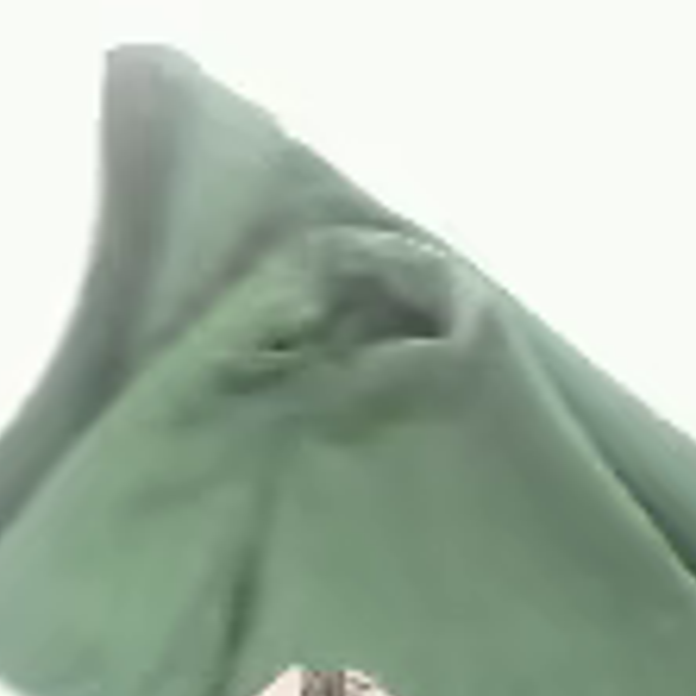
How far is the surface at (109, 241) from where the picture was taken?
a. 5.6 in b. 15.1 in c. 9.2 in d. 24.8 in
b.
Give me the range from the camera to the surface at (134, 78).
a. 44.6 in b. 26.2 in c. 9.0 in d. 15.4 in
d.
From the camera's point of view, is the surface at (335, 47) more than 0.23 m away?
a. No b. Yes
b.
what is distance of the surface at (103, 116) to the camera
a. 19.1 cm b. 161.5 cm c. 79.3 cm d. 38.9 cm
d.
